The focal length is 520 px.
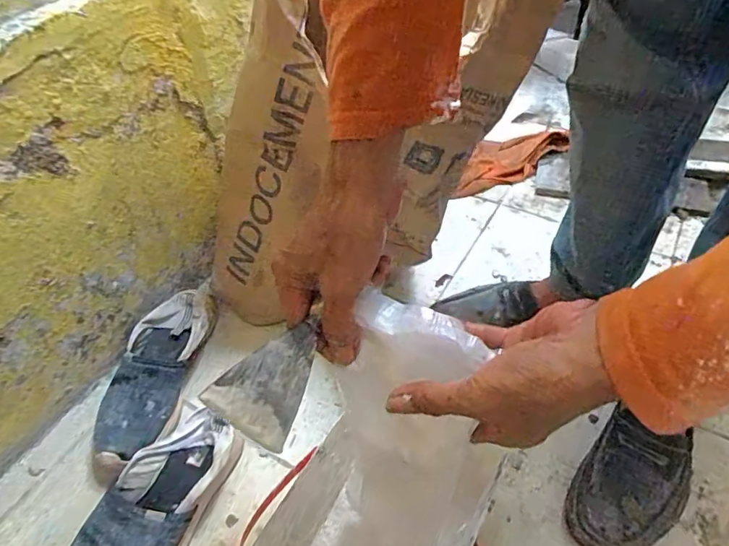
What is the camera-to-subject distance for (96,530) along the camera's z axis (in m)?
0.530

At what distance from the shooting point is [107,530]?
528 mm

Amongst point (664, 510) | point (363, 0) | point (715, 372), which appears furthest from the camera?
point (664, 510)

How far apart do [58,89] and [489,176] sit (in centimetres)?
74.7

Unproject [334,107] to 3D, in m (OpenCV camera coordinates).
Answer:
(-0.019, -0.107, 0.335)

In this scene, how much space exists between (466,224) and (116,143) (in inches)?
22.73

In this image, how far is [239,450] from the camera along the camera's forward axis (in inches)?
25.43

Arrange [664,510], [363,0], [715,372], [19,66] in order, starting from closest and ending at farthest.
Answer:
[715,372]
[363,0]
[19,66]
[664,510]

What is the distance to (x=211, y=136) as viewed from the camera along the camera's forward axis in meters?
0.751

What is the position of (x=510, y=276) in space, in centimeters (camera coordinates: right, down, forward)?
(24.1, 0.5, 85.2)

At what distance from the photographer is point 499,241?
35.60 inches

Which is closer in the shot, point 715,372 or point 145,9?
point 715,372

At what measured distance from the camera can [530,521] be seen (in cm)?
58.8

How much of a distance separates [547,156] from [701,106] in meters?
0.517

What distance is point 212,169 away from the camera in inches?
30.56

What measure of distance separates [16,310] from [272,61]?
1.310 feet

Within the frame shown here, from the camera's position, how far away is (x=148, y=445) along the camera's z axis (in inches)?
24.49

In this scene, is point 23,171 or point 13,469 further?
point 13,469

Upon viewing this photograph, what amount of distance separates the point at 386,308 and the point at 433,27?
7.62 inches

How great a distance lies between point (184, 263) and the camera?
31.25 inches

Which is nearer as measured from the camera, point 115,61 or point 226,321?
point 115,61

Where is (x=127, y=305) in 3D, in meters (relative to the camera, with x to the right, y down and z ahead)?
(-0.331, 0.045, 0.725)

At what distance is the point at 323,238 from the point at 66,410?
0.538 m
